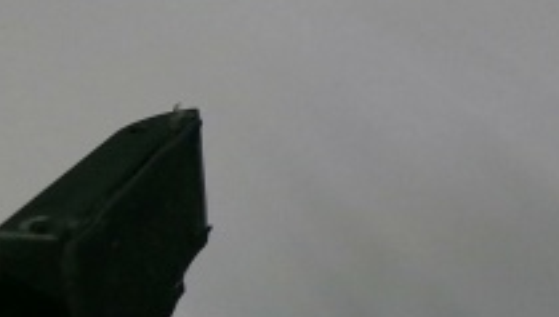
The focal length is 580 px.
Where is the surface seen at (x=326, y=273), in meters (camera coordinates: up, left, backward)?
(-0.038, -0.016, -0.198)

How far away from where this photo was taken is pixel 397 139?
22.5cm

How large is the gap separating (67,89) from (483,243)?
180 millimetres

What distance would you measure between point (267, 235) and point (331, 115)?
2.22 inches

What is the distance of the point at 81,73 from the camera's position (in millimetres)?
265

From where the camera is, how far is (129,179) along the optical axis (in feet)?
0.244

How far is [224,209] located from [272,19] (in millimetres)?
100

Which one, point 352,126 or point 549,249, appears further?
point 352,126

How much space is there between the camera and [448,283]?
19.0 cm

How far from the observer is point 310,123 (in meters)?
0.235

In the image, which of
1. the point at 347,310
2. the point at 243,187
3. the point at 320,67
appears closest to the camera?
the point at 347,310

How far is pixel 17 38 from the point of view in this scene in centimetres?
28.2

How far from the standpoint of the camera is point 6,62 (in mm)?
274

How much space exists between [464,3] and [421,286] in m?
0.144

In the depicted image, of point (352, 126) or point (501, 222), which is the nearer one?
point (501, 222)

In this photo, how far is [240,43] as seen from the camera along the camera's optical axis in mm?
265

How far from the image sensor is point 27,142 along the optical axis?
24.7 centimetres

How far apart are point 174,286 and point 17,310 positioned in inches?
0.91

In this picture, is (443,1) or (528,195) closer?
(528,195)

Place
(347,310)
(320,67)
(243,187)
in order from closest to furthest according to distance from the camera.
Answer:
(347,310), (243,187), (320,67)

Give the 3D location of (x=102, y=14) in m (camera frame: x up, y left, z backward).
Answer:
(0.068, 0.082, -0.286)

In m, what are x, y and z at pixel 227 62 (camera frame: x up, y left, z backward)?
(0.042, 0.022, -0.259)

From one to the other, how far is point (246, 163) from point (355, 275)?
0.061 metres
